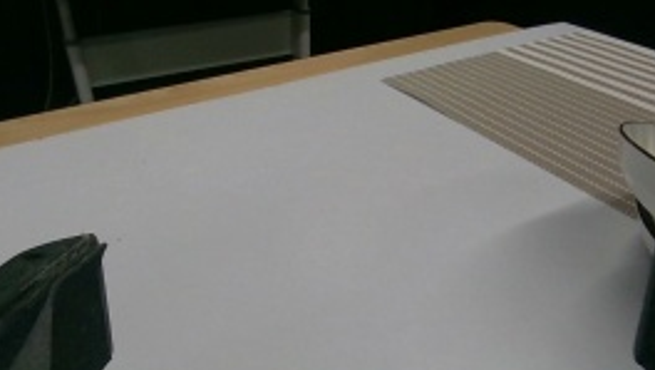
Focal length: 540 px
Relative to the camera, is point (13, 65) nearer than point (636, 229)? Nope
So how far away from us is point (405, 261) in this picture? In metres, please. Digits only. 0.288
does point (360, 6) exceed 3.5 m in distance from the camera Nope
